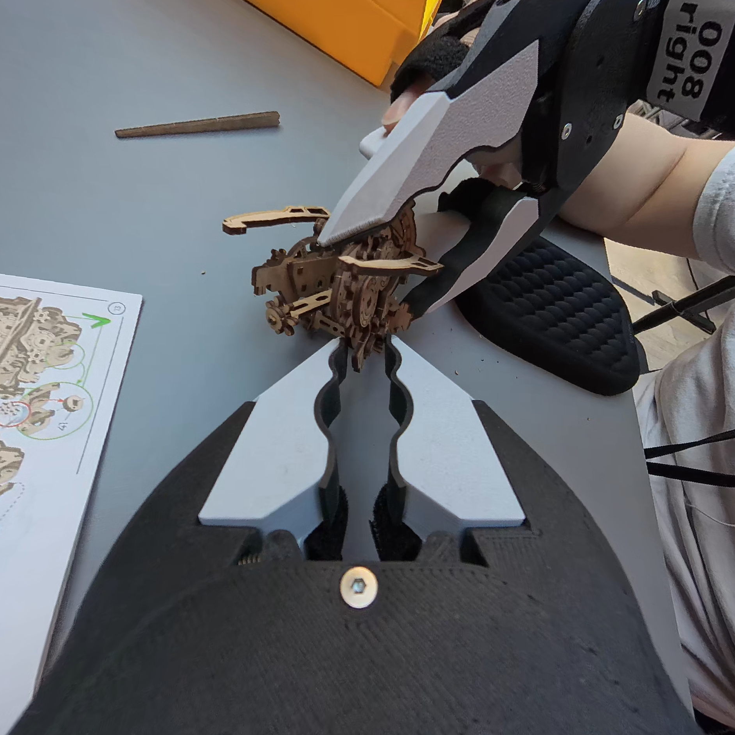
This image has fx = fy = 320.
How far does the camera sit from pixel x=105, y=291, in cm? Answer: about 14.6 centimeters
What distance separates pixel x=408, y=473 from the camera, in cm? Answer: about 7.3 centimeters
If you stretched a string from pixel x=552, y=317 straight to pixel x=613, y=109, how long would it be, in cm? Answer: about 12.6 centimeters
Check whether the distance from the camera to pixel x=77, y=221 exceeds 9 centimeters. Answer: yes
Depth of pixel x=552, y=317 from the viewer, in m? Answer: about 0.238 meters
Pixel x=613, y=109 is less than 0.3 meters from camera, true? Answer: yes
